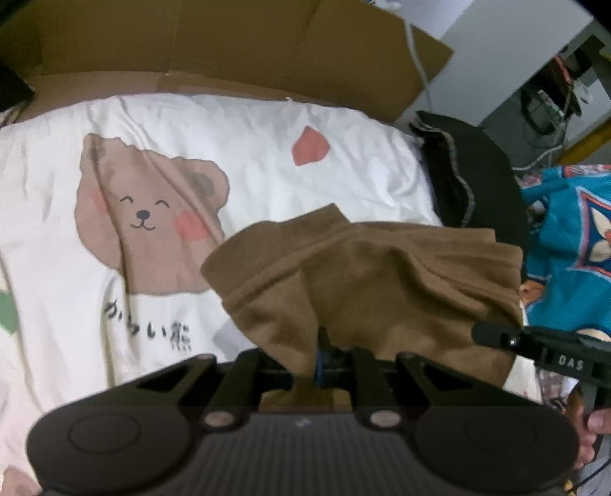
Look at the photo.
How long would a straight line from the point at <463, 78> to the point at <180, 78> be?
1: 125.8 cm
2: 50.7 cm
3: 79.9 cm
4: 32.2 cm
2: 50.7 cm
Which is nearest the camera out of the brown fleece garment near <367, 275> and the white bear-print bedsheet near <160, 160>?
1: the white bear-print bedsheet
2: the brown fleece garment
2: the brown fleece garment
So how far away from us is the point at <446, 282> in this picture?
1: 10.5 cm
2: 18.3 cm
2: 18.3 cm
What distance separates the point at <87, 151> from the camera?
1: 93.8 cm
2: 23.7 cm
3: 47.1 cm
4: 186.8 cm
2: 23.7 cm
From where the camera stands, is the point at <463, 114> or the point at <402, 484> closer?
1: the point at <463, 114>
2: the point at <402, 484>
2: the point at <402, 484>
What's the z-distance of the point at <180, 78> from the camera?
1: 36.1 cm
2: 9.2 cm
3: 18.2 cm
1: 36.1 cm
